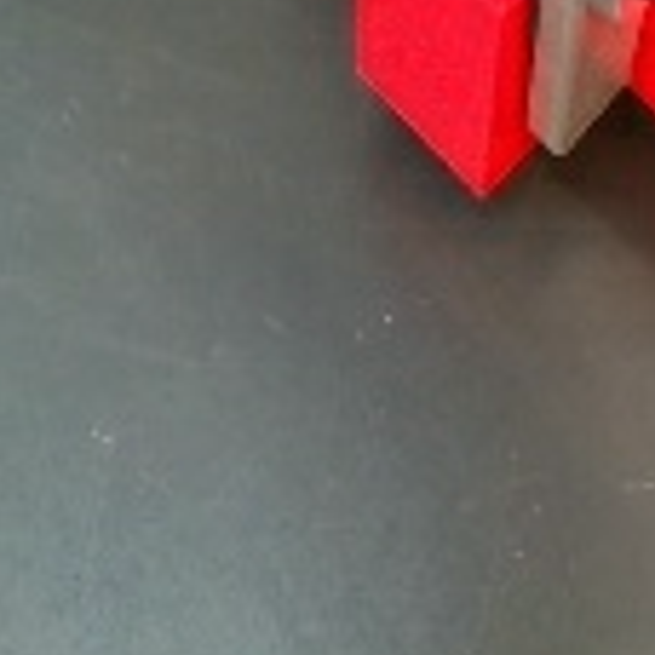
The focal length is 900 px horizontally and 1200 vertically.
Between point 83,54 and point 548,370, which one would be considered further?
point 83,54

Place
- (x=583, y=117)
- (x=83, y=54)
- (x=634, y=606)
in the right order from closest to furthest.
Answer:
(x=634, y=606) < (x=583, y=117) < (x=83, y=54)

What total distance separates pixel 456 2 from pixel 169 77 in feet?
0.198

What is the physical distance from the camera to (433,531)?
0.417 feet

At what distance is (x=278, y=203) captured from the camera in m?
0.153

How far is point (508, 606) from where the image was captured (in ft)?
0.400

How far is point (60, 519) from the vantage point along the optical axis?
0.434 ft

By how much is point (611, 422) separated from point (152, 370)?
0.227 feet

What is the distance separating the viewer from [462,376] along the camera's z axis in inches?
5.39

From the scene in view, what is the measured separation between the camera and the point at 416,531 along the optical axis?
5.01 inches

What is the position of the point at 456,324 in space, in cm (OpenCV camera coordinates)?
(2.0, 0.0, 14.1)

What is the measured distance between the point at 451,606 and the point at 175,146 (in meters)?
0.077

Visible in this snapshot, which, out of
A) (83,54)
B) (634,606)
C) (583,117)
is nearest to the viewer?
(634,606)

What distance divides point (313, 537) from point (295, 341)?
24 millimetres

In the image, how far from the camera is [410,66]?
148mm

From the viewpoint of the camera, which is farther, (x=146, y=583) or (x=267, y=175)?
(x=267, y=175)

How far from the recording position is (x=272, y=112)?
16.2 cm

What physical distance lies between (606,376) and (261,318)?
5.4 centimetres

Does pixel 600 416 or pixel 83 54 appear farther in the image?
pixel 83 54

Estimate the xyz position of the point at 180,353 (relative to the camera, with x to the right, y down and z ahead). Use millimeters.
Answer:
(-22, 3, 142)

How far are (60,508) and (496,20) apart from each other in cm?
8.0

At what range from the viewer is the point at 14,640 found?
4.94 inches

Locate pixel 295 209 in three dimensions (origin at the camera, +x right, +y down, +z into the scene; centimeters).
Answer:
(-0.5, -1.5, 15.2)
